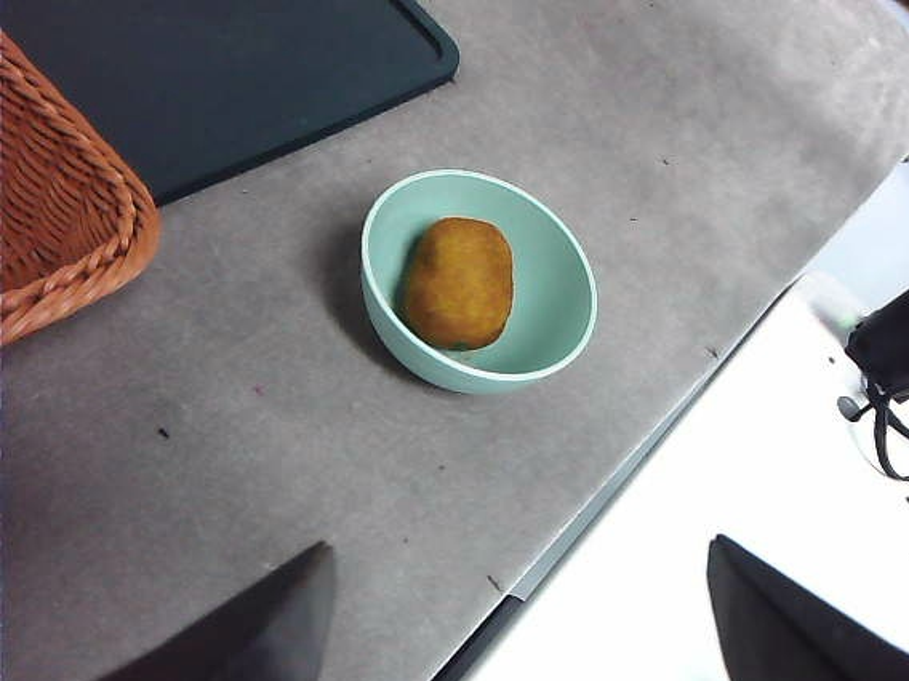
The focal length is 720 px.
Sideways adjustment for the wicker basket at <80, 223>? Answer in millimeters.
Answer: left by 177 mm
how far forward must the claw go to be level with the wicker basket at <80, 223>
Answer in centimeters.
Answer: 18.9 cm
